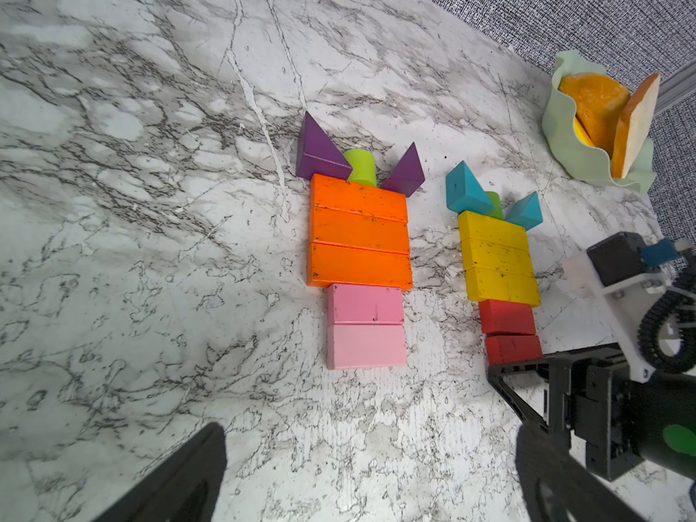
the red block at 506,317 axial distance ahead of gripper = 0.173 meters
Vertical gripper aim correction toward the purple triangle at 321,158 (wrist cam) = up
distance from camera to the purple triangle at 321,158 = 0.232 meters
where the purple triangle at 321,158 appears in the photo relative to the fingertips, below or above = above
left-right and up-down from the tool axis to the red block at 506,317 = right by 0.138 meters, then down by 0.080 meters
